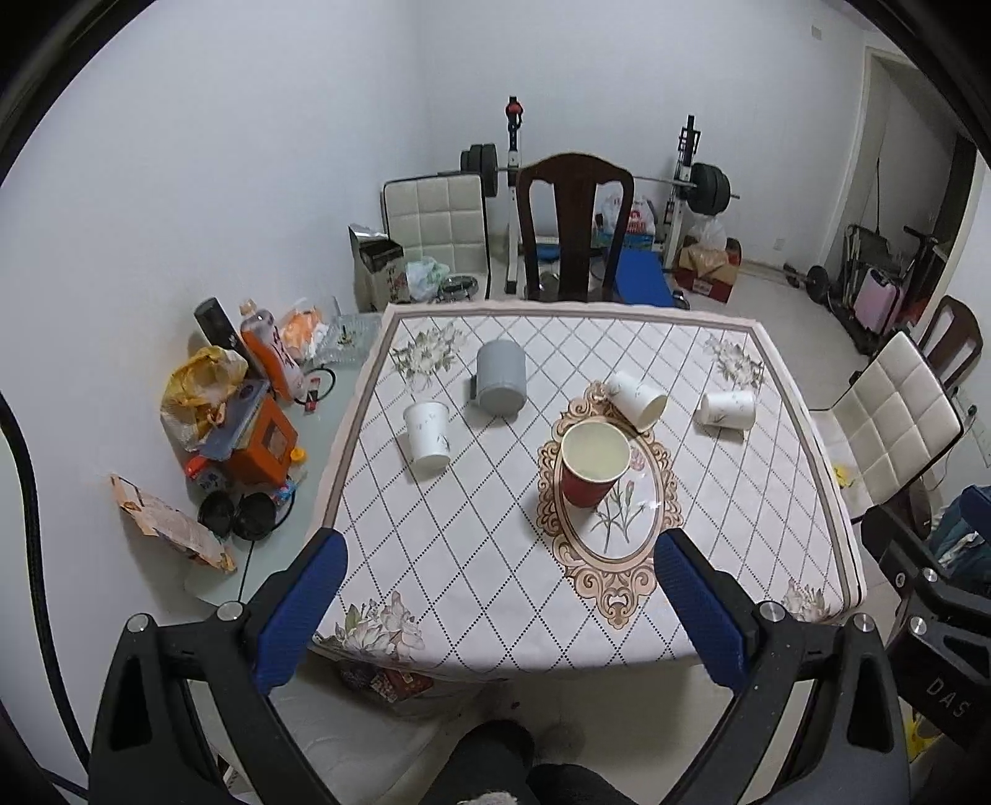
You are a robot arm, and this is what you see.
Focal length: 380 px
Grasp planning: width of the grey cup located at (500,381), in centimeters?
8.6 cm.
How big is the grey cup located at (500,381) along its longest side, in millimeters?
126 mm.
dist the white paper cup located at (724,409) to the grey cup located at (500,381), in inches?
14.9 in.
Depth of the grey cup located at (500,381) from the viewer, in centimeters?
58.1 cm.
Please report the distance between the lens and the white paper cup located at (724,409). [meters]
0.558 m.
